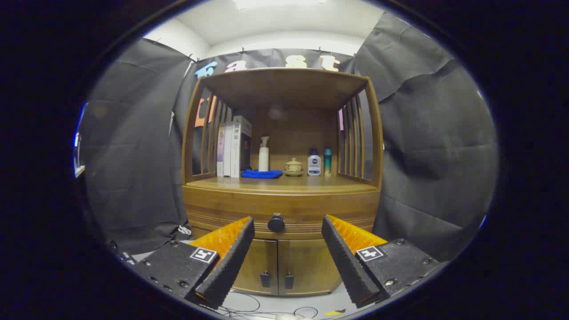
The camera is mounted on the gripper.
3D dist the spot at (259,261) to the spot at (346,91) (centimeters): 71.8
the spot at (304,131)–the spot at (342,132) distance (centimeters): 18.7
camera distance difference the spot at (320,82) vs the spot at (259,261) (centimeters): 8.0
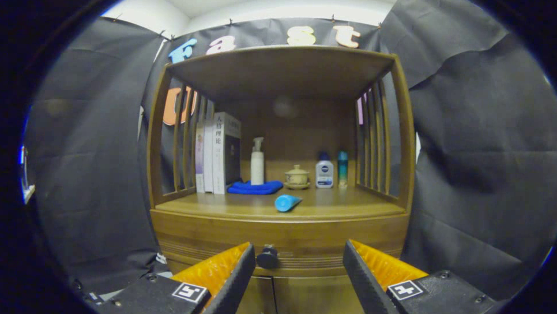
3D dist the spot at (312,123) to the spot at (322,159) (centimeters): 15.7
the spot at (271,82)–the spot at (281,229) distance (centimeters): 46.0
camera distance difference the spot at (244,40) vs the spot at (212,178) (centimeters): 47.8
